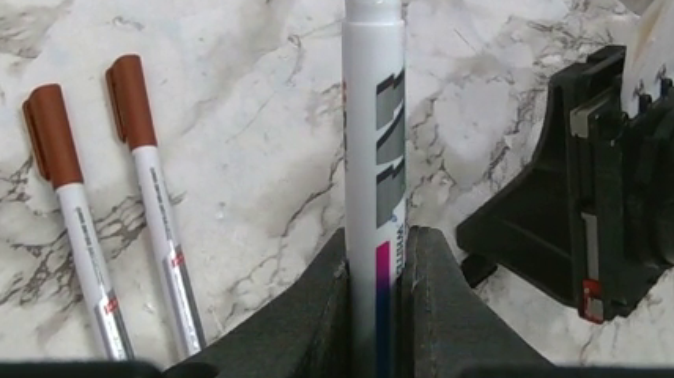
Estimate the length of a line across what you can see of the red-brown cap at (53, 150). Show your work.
Real size ≈ 4.0 cm
Edge pixels: (39, 88), (62, 186)
Apparent size = √((62 - 39)² + (186 - 88)²) = 101 px
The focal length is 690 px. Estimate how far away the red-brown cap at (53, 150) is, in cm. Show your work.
Depth = focal length · real size / apparent size = 690 · 4.0 / 101 = 27.3 cm
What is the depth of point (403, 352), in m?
0.112
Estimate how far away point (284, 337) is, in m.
0.087
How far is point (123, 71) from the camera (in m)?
0.280
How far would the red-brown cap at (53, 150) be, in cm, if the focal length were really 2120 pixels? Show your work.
Depth = focal length · real size / apparent size = 2120 · 4.0 / 101 = 84.0 cm
